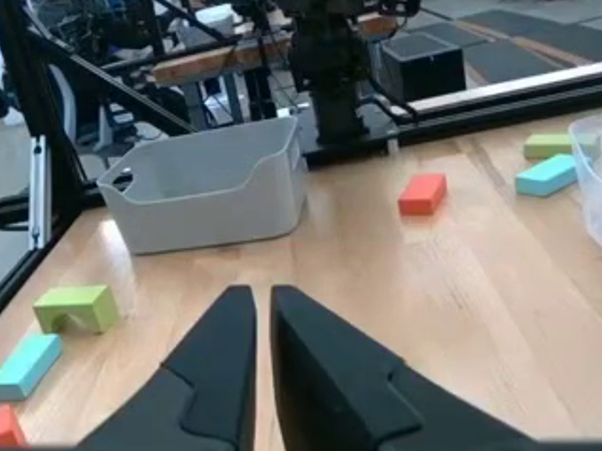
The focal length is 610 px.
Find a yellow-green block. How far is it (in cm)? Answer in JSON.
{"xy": [82, 304], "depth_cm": 49.1}
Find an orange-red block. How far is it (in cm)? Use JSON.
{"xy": [423, 198], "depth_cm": 54.4}
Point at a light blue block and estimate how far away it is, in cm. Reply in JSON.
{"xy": [14, 381], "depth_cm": 43.3}
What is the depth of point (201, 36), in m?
2.208
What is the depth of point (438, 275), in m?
0.450
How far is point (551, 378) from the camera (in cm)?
32.6
